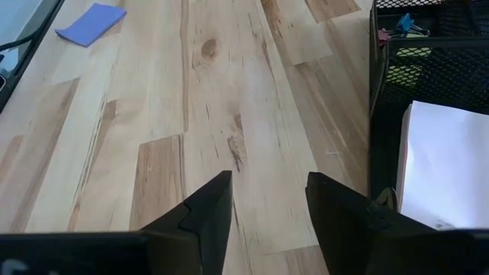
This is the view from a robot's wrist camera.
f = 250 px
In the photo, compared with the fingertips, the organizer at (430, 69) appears higher.
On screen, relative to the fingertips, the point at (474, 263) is lower.
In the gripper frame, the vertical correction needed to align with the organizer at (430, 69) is 0.043 m up.
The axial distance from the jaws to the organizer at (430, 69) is 0.045 m.
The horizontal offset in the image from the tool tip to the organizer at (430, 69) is 0.089 m to the right.
